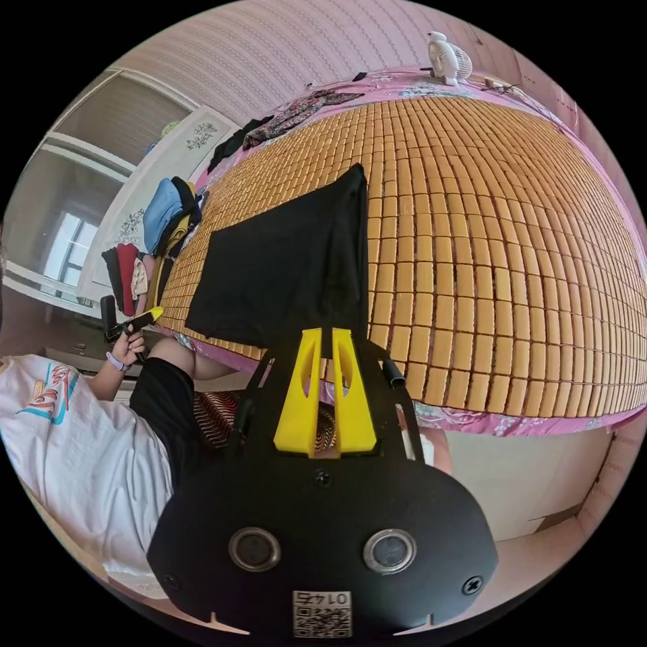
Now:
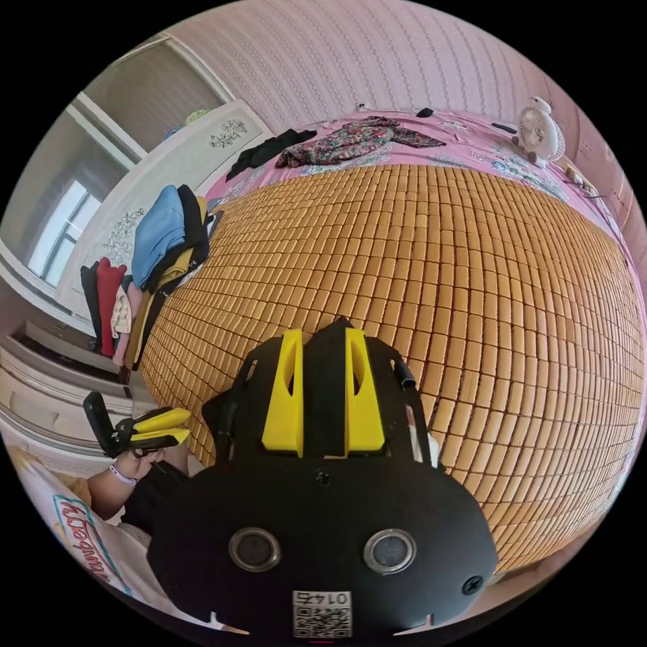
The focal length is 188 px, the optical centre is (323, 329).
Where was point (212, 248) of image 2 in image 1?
[204, 214]
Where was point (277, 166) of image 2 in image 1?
[244, 148]
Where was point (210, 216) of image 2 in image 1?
[199, 196]
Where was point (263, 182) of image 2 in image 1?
[235, 163]
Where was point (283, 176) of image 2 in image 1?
[248, 154]
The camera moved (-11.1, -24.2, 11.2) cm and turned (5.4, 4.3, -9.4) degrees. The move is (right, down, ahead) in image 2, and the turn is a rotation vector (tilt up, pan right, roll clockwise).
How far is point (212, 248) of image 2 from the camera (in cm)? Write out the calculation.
Match in image 1: (204, 214)
Lens distortion: too large to triangulate
Depth by eye ~ 49.8 cm
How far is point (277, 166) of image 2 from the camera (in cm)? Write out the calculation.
Match in image 1: (244, 148)
Lens distortion: too large to triangulate
Depth by eye ~ 57.8 cm
